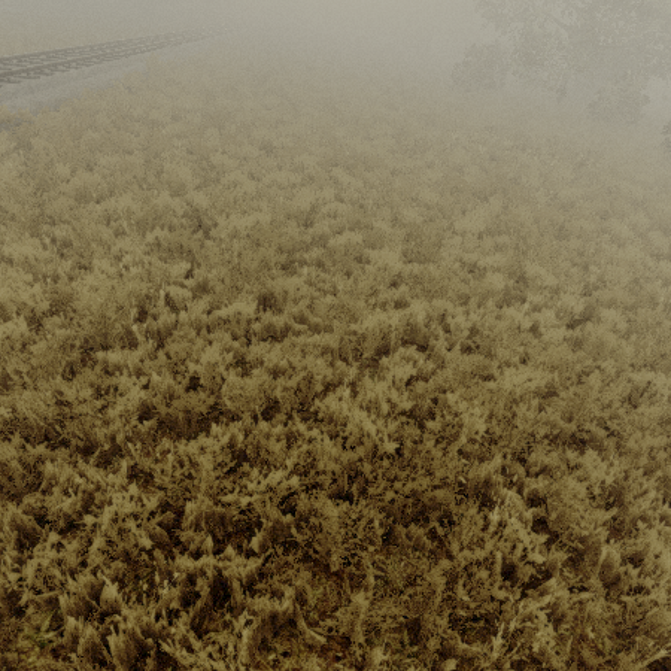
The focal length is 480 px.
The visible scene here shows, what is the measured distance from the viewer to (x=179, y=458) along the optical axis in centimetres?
425

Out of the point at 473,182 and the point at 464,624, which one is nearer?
the point at 464,624

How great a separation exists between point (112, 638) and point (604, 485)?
4133 mm

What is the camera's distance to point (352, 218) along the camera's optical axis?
925cm

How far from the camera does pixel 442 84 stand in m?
33.0

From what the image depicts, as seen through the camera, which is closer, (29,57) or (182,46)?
(29,57)

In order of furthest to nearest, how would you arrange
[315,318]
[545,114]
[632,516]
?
[545,114] > [315,318] > [632,516]

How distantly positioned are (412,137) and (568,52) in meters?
19.6

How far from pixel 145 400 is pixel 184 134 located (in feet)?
36.1

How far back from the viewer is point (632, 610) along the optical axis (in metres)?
3.52

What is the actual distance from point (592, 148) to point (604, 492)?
1792 centimetres

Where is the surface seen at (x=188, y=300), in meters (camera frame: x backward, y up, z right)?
(-6.52, 0.45, -1.99)

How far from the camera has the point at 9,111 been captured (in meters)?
12.7

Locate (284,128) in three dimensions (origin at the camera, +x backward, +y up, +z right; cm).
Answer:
(-1480, 612, -154)

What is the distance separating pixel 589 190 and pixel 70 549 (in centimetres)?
1454

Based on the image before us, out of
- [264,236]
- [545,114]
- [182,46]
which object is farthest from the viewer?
[182,46]

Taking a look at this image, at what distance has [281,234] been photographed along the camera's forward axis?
835 centimetres

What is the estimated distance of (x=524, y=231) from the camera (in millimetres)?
9858

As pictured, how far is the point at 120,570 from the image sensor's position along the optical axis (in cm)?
323

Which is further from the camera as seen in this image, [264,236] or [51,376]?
[264,236]

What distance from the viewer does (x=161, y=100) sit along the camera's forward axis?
16.1 metres

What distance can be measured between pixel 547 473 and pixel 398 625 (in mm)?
2506
